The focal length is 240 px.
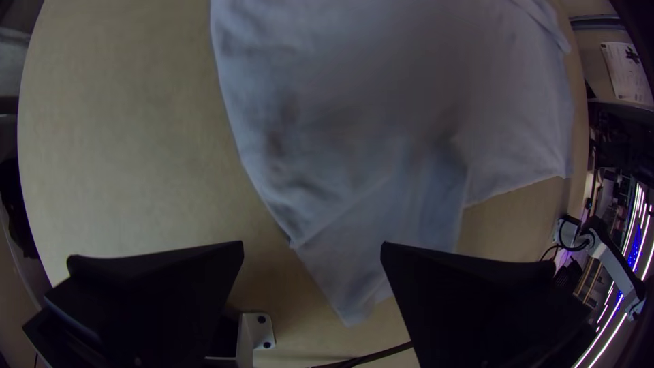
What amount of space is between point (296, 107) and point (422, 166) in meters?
0.113

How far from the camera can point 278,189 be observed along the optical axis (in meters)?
0.163

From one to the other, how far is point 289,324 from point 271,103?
18.9cm

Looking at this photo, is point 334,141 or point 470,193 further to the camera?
point 470,193

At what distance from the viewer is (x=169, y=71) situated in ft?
0.429

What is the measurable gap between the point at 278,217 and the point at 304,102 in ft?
0.271

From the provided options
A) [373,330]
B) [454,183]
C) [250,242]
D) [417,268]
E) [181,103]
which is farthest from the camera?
[373,330]

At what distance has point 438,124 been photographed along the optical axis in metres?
0.177

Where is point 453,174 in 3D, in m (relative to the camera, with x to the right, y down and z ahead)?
(0.130, -0.011, 0.190)

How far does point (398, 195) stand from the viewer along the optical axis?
183mm

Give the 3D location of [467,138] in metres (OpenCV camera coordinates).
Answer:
(0.148, -0.046, 0.186)

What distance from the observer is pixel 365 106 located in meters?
0.162

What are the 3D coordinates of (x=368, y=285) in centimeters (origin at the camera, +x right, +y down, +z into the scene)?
(5.1, 8.9, 19.7)

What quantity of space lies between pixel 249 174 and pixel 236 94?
0.182ft

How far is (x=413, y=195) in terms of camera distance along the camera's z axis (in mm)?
186

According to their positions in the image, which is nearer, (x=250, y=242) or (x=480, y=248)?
(x=250, y=242)

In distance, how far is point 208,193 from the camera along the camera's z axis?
15.6 cm

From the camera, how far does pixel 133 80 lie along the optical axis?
12.5 cm

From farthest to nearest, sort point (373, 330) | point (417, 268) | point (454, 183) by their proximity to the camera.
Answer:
point (373, 330)
point (454, 183)
point (417, 268)

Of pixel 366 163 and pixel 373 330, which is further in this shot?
pixel 373 330

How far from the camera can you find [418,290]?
7.3 centimetres

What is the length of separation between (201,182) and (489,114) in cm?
27.6

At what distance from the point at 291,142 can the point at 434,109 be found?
0.124 m
